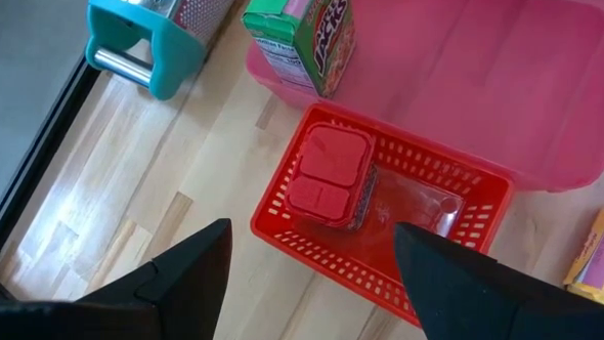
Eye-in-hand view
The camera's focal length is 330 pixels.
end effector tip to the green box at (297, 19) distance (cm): 15
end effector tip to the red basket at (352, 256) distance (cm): 18
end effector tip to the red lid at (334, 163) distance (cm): 11
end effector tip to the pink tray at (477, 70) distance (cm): 26
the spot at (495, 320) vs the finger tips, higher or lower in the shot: lower
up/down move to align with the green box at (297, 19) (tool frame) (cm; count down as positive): -8
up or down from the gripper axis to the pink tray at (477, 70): up
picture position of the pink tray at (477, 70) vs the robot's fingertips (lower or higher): higher
